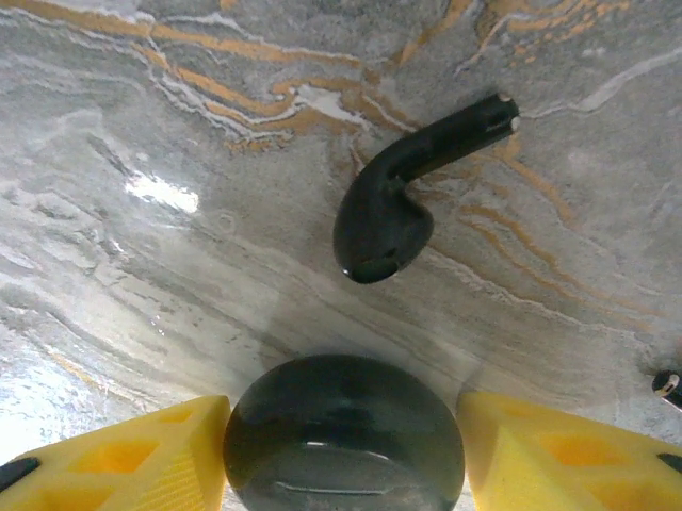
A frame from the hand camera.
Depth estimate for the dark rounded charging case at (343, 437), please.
About 7.1 cm
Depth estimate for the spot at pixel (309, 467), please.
About 7.3 cm
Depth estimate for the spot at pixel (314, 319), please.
About 8.3 cm
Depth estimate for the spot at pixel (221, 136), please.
About 6.6 cm
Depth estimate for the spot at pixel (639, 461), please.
About 6.0 cm
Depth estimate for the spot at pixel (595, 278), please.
About 7.2 cm
